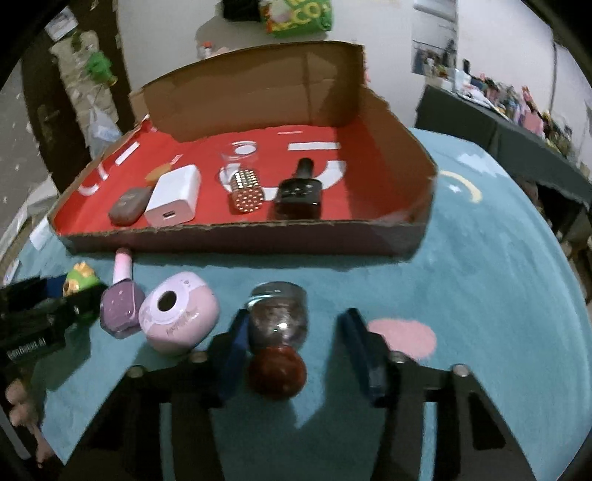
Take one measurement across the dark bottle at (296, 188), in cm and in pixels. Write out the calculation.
Physical size ~ 3.3 cm
Edges: (278, 188), (322, 188)
Size in pixels = 322 - 278 = 44 px
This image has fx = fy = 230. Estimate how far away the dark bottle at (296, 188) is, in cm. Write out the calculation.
Depth = focal length * physical size / size in pixels = 230 * 3.3 / 44 = 17.2 cm
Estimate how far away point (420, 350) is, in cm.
10.3
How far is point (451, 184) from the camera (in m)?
0.203
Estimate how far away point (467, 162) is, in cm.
24.5
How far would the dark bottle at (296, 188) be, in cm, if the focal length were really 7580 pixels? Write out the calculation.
Depth = focal length * physical size / size in pixels = 7580 * 3.3 / 44 = 568.5 cm
